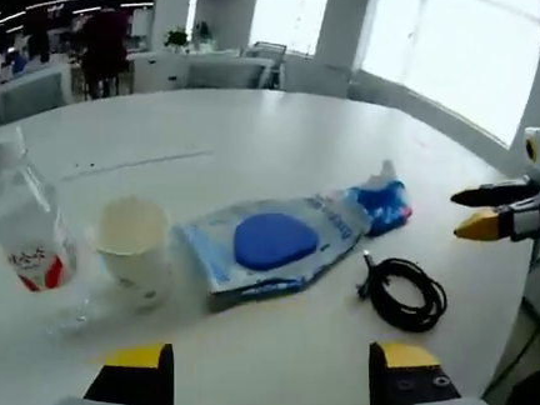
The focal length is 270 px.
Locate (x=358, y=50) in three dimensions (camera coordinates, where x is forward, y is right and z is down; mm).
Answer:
(2241, 850, -1545)

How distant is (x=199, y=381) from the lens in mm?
171

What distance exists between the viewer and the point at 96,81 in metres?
1.952

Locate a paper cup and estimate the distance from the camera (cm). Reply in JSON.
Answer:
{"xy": [134, 241], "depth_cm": 20.6}

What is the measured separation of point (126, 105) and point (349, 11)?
100.81 inches

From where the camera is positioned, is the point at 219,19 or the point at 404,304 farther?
the point at 219,19

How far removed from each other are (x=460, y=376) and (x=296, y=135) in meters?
0.522

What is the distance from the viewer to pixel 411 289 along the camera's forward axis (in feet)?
0.863

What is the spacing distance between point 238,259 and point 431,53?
2400mm

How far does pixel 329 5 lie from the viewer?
90.62 inches

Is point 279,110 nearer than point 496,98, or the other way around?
point 279,110

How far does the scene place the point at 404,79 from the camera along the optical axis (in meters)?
2.012

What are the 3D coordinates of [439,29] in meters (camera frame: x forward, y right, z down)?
(1.524, 1.373, -1.498)

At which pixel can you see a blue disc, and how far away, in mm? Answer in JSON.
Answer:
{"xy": [271, 245], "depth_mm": 284}

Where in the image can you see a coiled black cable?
(403, 291)

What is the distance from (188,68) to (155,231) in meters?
0.992

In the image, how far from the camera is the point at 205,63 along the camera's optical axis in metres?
0.961

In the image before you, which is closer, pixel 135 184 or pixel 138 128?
pixel 135 184

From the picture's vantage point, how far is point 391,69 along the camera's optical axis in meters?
2.091

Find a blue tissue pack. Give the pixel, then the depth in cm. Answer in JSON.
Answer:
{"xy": [386, 204], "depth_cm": 37.1}

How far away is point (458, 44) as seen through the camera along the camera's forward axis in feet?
4.709

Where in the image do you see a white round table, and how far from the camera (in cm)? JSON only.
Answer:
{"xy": [271, 403], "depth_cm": 16.4}

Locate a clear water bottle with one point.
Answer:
[25, 221]
